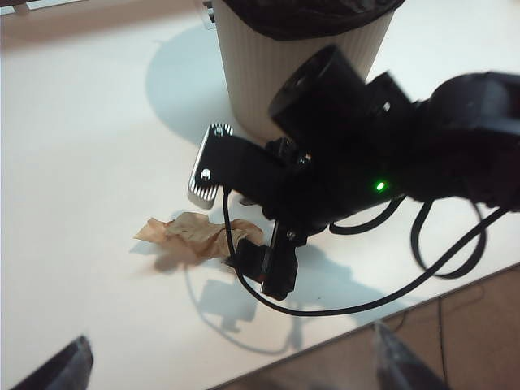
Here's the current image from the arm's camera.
| distance, fingertips to the bin at x=277, y=73 (cm) | 36.0 |
| sideways alignment to the wad at x=199, y=238 (cm; count right as positive) | -7.3 |
| the wad at x=199, y=238 approach-axis distance ahead of gripper (cm) | 28.9 |
